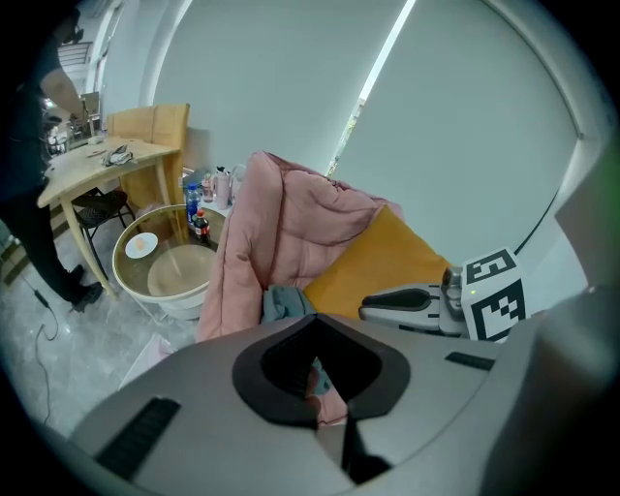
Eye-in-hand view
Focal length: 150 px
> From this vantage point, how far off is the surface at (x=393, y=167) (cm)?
63.6
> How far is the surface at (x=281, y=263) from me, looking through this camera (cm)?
49.5
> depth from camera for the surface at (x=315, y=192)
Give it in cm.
46.8
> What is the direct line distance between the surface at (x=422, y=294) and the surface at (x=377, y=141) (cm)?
73.4
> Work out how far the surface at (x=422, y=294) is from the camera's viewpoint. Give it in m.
0.170
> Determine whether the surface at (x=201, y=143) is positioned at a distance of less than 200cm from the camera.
yes
